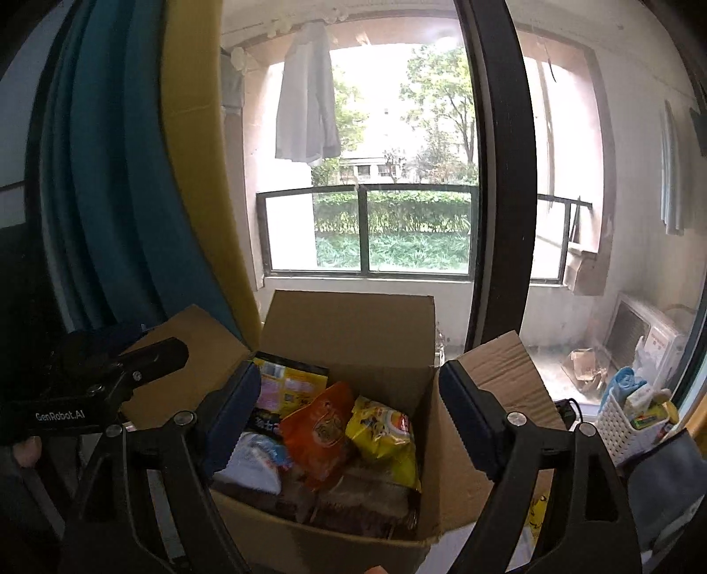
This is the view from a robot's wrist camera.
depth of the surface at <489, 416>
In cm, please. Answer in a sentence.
From the lens, the surface at <489, 416> is about 7.6 cm away.
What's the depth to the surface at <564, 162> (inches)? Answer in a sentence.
In this image, the depth of the surface at <564, 162> is roughly 58.2 in.
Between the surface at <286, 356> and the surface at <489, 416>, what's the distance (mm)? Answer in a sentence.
As the crow flies, the surface at <286, 356> to the surface at <489, 416> is 343 mm.
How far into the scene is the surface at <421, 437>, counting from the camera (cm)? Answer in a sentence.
The camera is separated from the surface at <421, 437> by 32.0 cm.
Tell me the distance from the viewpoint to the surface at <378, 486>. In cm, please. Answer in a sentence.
The camera is separated from the surface at <378, 486> by 25.3 cm.
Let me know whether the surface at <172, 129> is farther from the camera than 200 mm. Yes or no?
yes
